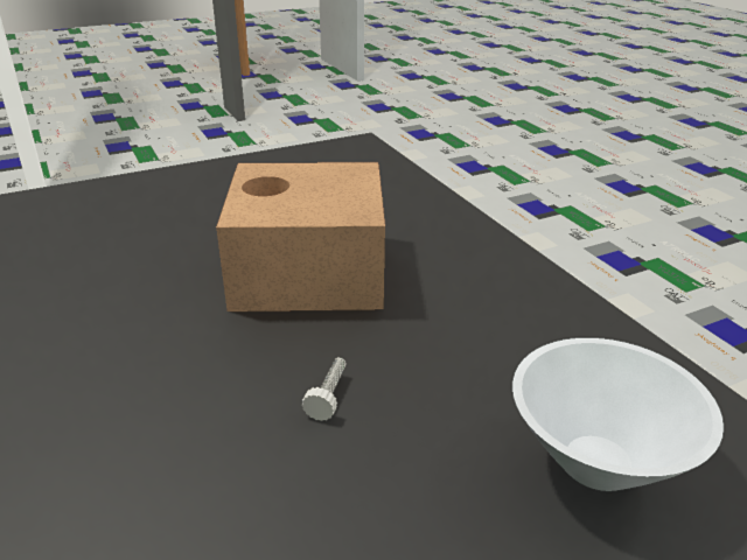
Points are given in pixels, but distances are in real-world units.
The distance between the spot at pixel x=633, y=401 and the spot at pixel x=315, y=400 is 176 millimetres.
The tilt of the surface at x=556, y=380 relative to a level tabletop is 56 deg.
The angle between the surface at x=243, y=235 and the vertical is 0 deg.
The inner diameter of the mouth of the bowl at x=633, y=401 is 92 millimetres.
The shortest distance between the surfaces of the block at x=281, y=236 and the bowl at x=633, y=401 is 133 millimetres.
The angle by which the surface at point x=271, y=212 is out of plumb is 90 deg.
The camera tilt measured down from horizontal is 32 deg.
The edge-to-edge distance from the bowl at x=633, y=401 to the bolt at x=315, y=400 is 101 millimetres.
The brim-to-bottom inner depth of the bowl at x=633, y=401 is 43 millimetres.
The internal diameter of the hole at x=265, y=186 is 35 millimetres.
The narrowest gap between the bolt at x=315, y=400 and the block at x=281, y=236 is 70 millimetres.
